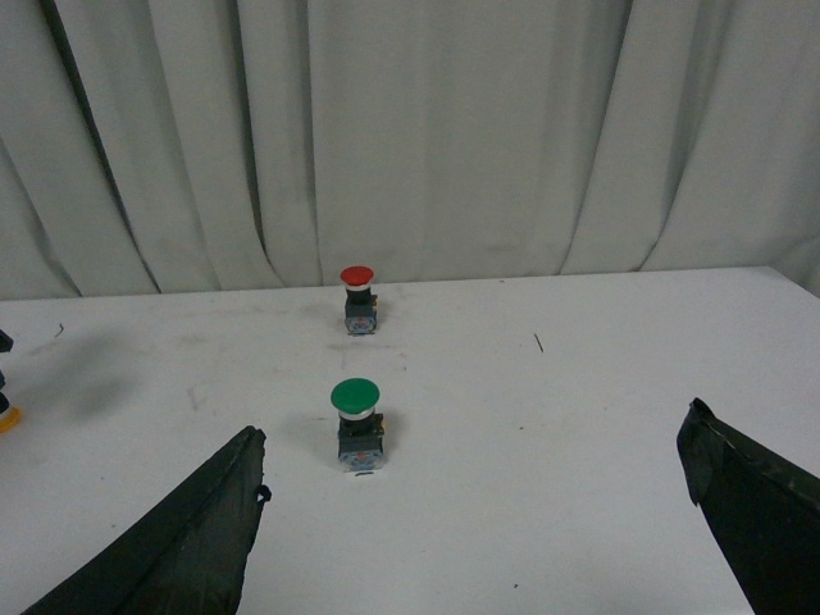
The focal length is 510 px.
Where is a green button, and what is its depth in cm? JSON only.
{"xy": [354, 396], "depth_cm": 40.2}
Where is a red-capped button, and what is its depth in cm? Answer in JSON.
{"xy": [354, 276], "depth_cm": 57.7}
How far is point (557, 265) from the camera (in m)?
0.708
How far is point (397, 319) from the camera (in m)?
0.634
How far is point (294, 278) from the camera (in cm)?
70.7
